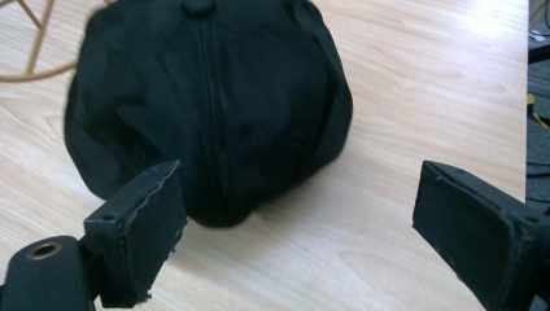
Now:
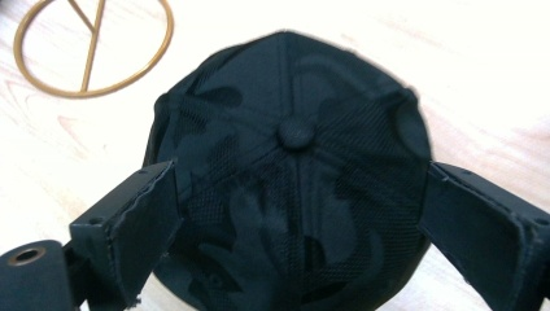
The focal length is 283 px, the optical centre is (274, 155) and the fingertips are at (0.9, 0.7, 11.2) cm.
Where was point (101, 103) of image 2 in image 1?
[46, 83]
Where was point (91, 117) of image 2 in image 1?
[35, 96]
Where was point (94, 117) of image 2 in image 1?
[38, 96]
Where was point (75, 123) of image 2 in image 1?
[18, 103]
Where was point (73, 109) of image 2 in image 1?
[16, 91]
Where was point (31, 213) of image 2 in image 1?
out of view
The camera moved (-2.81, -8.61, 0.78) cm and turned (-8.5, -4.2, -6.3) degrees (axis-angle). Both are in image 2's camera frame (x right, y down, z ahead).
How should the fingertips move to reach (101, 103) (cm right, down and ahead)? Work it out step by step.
Match in image 1: (46, 83)
Lens distortion: small
Corrected for the turn = (46, 83) rotated by (8.5, 4.2, 6.3) degrees = (78, 18)
Parallax in y = 18 - 103 = -85 px
Pixels from centre = 18 - 155 = -137 px
Depth = (focal length * move down - pixels from centre * move ahead) / parallax = (283 * (-8.61) - (-137) * 0.78) / (-85) = (-2436.63 - (-106.86)) / (-85) = -2329.77 / (-85) = 27.4 cm
Right of the camera ≈ -16.9 cm
Down from the camera ≈ -5.1 cm
From the fingertips = (right, down, depth) - fingertips = (-16.9, -5.1, 27.4) - (0.9, 0.7, 11.2) = (-17.8, -5.8, 16.2) cm
Between the fingers? no
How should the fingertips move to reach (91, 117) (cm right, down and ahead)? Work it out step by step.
Match in image 1: (35, 96)
Lens distortion: small
Corrected for the turn = (35, 96) rotated by (8.5, 4.2, 6.3) degrees = (68, 30)
Parallax in y = 30 - 117 = -87 px
Pixels from centre = 30 - 155 = -125 px
Depth = (focal length * move down - pixels from centre * move ahead) / parallax = (283 * (-8.61) - (-125) * 0.78) / (-87) = (-2436.63 - (-97.5)) / (-87) = -2339.13 / (-87) = 26.9 cm
Right of the camera ≈ -17.6 cm
Down from the camera ≈ -3.7 cm
From the fingertips = (right, down, depth) - fingertips = (-17.6, -3.7, 26.9) - (0.9, 0.7, 11.2) = (-18.5, -4.4, 15.7) cm
Between the fingers? no
